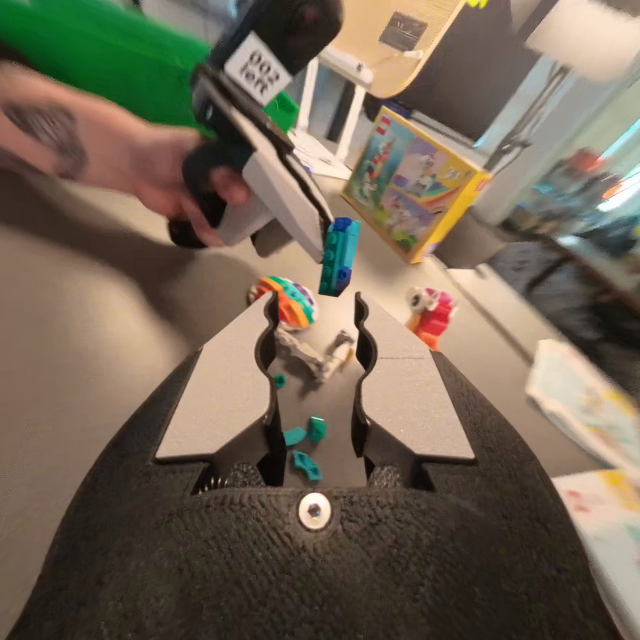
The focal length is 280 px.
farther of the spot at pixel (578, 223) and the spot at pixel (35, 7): The spot at pixel (578, 223).
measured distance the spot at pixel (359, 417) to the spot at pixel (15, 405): 168 millimeters.
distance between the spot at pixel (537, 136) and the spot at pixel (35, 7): 5607 millimeters.
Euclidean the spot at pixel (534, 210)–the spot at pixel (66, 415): 6270 millimeters.
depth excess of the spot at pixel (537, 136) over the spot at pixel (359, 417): 3948 millimeters.
